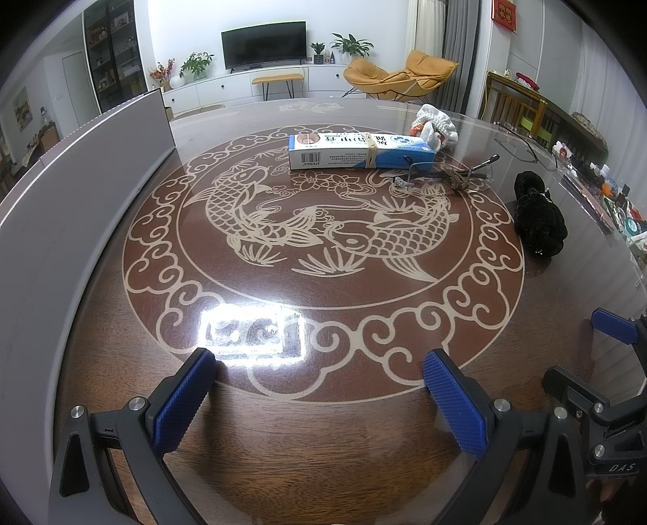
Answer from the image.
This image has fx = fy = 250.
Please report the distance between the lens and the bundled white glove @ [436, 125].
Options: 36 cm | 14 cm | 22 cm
22 cm

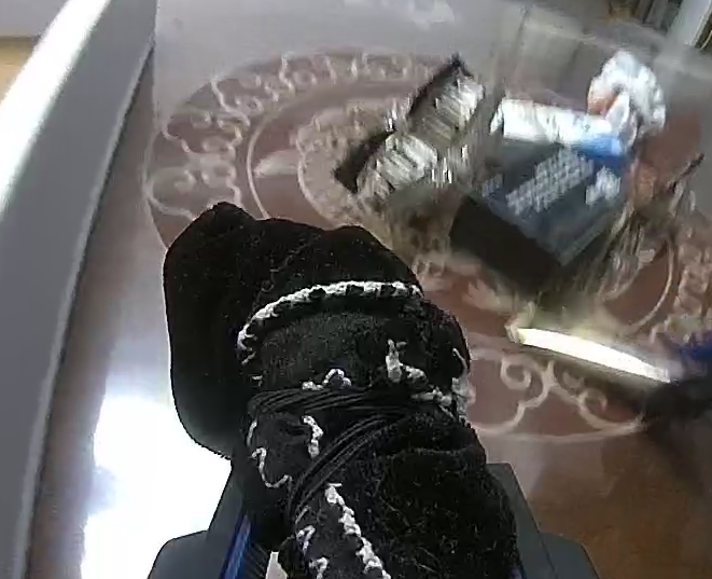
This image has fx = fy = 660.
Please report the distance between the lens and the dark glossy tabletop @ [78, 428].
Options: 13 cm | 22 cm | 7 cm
22 cm

